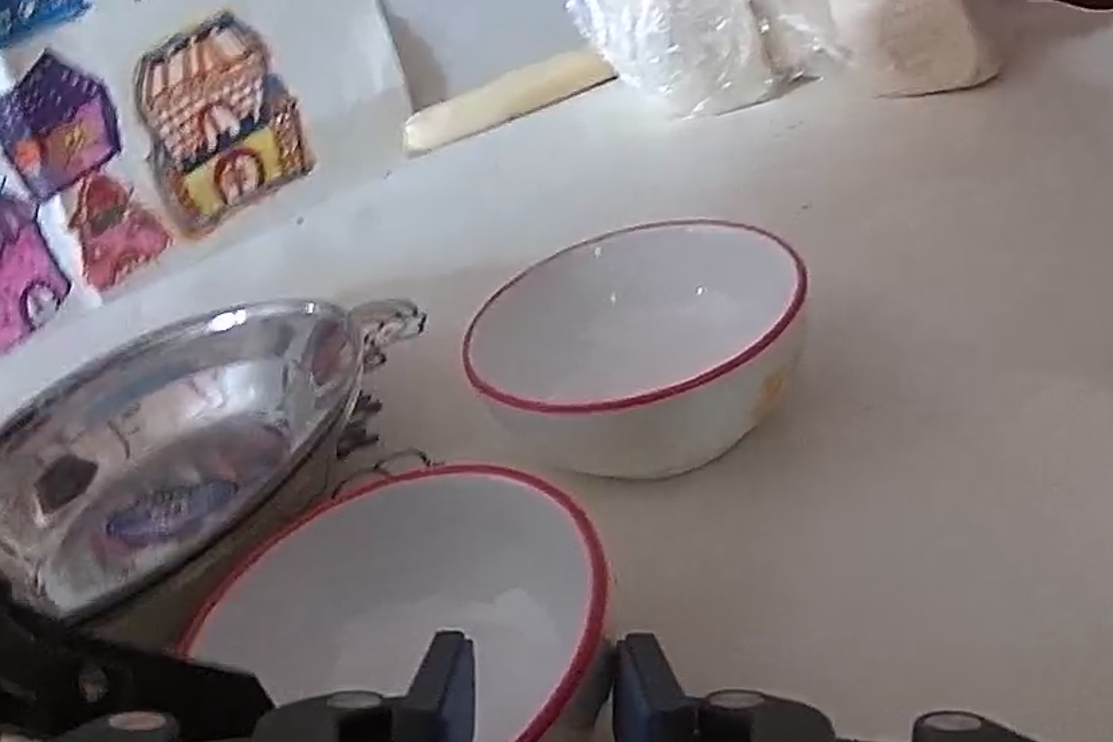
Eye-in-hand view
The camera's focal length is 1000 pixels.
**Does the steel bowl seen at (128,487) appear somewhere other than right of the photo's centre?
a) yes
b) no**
a)

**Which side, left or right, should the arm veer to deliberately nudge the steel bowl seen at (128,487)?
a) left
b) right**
a)

